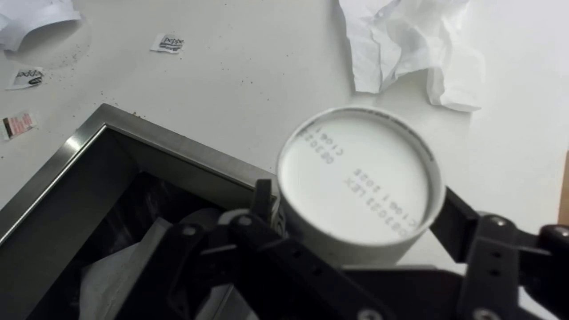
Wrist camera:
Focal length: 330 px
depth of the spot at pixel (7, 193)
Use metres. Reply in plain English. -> 0.234 m, roughly.
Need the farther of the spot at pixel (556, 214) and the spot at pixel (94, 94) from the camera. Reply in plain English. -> The spot at pixel (94, 94) is further.
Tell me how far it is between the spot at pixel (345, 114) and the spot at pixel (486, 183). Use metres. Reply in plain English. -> Roughly 0.173 m.
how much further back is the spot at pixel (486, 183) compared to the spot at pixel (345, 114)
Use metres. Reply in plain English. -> Approximately 0.110 m.
